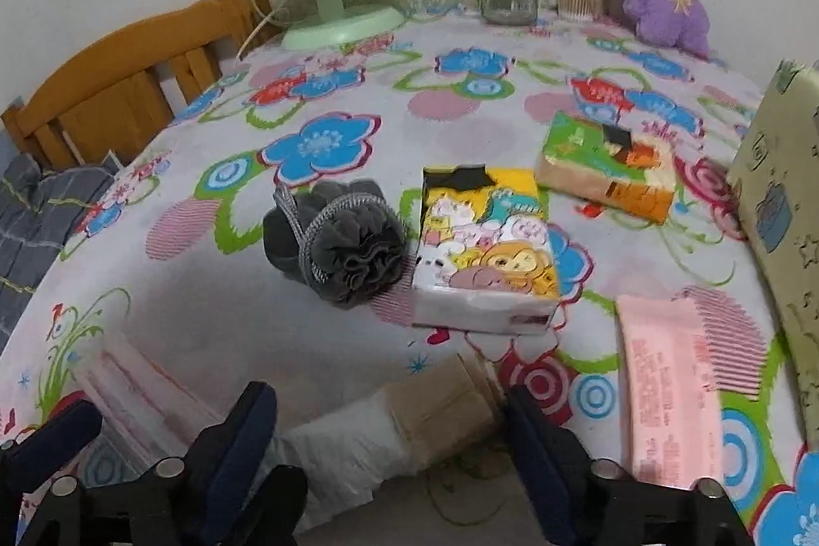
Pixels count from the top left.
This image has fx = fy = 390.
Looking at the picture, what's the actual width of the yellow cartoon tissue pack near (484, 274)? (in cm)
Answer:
4.9cm
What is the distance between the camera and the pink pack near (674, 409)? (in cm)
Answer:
10.2cm
